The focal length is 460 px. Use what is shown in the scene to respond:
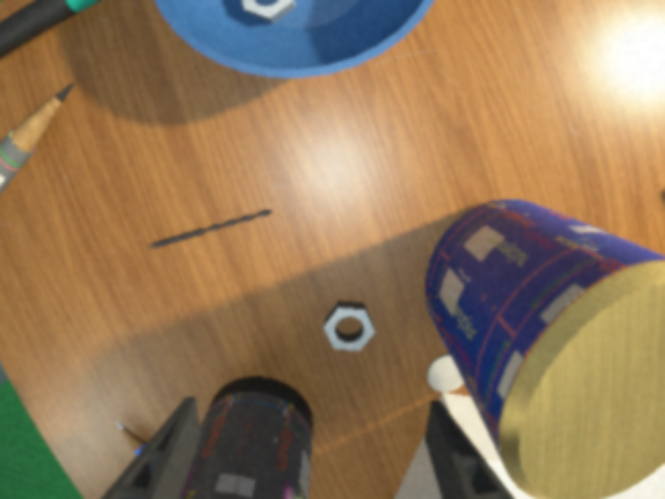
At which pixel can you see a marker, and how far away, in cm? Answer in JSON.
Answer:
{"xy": [1, 169], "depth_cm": 17.3}

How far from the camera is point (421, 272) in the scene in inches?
7.92

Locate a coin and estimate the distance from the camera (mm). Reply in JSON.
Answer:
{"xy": [444, 374], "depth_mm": 212}

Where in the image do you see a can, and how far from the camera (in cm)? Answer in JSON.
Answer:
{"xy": [573, 348], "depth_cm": 9.1}

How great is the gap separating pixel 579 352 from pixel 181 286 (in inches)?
6.61

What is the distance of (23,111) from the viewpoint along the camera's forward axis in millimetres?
182

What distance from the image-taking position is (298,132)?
0.610ft

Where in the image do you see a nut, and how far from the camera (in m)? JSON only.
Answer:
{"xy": [347, 337], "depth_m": 0.204}

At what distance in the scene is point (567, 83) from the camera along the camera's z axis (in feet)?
0.590

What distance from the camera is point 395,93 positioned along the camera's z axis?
0.597ft

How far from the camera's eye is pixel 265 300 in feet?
0.671

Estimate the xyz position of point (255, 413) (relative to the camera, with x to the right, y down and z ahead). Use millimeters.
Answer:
(-32, 70, 183)

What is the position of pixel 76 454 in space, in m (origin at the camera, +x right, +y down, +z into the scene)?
(-0.154, 0.129, 0.231)

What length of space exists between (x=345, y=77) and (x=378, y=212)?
0.059 m

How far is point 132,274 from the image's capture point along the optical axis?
20.2 centimetres

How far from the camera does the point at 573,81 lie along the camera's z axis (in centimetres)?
17.9
